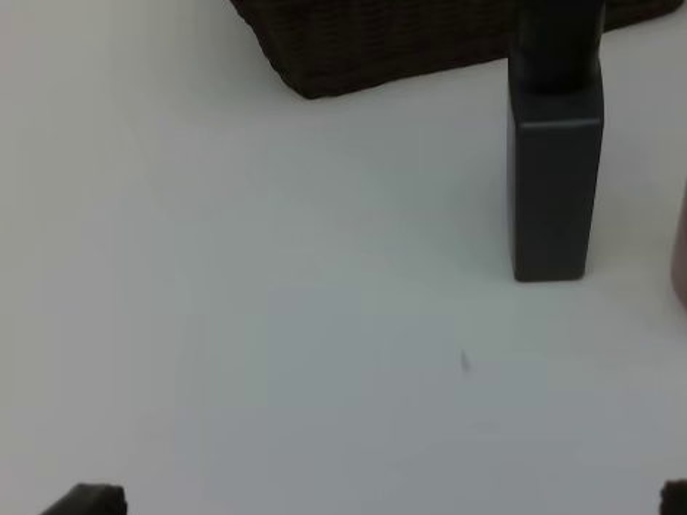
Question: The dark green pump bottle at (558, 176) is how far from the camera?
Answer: about 36.3 centimetres

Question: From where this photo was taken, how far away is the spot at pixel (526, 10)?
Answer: about 33.3 centimetres

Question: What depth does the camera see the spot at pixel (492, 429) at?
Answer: about 38.1 centimetres

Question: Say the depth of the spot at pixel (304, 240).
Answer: about 45.7 centimetres

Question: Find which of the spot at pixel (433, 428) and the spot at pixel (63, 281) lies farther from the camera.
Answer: the spot at pixel (63, 281)

